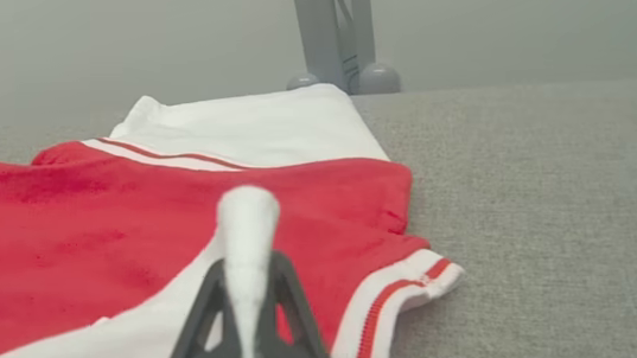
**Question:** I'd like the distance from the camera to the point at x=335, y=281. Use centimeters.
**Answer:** Roughly 16.4 cm

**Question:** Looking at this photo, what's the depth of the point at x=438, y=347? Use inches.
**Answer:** Roughly 6.4 in

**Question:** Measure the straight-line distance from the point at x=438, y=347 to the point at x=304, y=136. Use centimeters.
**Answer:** Roughly 12.6 cm

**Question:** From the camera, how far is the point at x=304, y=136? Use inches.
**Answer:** Roughly 10.3 in

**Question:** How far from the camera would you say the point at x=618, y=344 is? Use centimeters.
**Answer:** Roughly 15.6 cm

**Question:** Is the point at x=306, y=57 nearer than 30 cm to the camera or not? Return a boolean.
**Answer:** False

